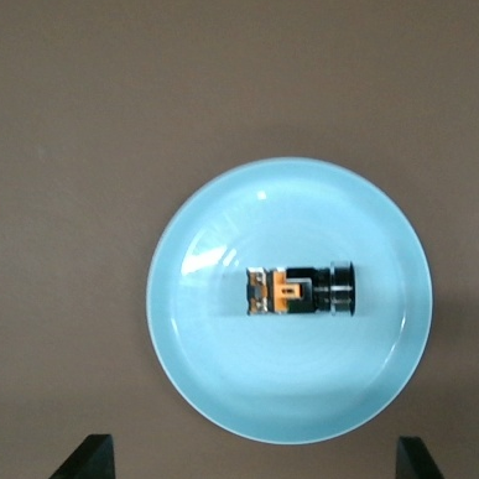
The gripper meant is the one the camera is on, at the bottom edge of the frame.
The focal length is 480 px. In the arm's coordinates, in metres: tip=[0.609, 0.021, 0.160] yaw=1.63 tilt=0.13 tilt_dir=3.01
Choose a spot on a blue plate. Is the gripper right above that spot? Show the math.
Blue plate: at (303, 378)
Going straight down, the gripper lands at: (265, 382)
Offset right in the image ≈ 0.026 m
Offset up in the image ≈ 0.001 m
Image right, in the arm's axes = (cos(yaw), sin(yaw)) = (cos(1.63), sin(1.63)) = (-0.059, 0.998)
Image up, in the arm's axes = (-sin(yaw), cos(yaw)) = (-0.998, -0.059)
Move = offset right · image right + offset up · image up = 0.026 · (-0.059, 0.998) + 0.001 · (-0.998, -0.059) = (-0.003, 0.026) m
New position = tip + move = (0.609, 0.021) + (-0.003, 0.026) = (0.606, 0.047) m
Distance to move = √((-0.003)² + 0.026²) = 0.026 m
Lined up (within 0.02 m)? 0.026 ≥ 0.02, so no
